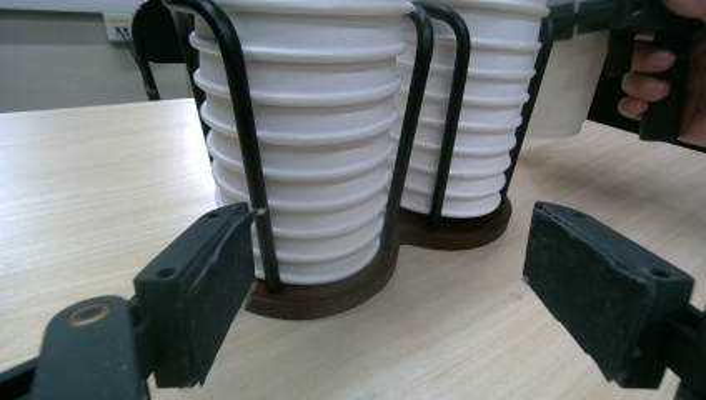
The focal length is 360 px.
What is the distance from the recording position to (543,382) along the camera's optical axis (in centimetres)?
14.8

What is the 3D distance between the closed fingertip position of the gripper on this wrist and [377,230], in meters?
0.071

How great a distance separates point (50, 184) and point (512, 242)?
12.81 inches

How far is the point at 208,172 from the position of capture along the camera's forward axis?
0.959 ft

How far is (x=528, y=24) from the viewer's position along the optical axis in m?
0.179

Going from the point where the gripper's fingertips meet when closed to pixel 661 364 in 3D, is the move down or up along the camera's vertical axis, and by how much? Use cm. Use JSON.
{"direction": "down", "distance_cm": 2.3}

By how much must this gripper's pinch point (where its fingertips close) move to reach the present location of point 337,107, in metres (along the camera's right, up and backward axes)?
(-0.015, 0.041, -0.018)

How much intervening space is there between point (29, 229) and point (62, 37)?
1314mm

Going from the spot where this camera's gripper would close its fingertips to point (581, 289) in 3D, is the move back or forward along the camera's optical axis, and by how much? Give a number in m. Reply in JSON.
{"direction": "back", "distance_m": 0.036}

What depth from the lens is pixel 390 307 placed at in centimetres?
17.9

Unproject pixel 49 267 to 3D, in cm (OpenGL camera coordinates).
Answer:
(-15.9, -3.5, -18.7)

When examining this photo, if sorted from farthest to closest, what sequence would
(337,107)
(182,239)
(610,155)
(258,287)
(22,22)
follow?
(22,22), (610,155), (258,287), (337,107), (182,239)

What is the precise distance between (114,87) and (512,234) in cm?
148.4

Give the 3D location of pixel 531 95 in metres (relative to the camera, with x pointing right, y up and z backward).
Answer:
(0.110, 0.064, -0.221)

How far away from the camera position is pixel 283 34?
116 mm

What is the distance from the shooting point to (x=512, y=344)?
0.163 m

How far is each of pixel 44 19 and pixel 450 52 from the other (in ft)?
4.788

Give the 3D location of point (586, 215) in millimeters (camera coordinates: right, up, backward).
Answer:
(57, -4, -87)

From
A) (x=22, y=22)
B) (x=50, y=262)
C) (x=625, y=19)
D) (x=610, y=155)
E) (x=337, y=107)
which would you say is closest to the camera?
(x=337, y=107)

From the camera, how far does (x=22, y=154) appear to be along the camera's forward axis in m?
0.297

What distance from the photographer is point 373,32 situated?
4.95 inches

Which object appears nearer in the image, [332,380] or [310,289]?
[332,380]

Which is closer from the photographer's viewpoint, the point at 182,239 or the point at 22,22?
the point at 182,239

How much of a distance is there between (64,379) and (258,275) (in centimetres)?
12.3

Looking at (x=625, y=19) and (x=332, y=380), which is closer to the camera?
(x=332, y=380)

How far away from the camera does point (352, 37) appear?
121mm

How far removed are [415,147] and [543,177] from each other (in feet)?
0.592
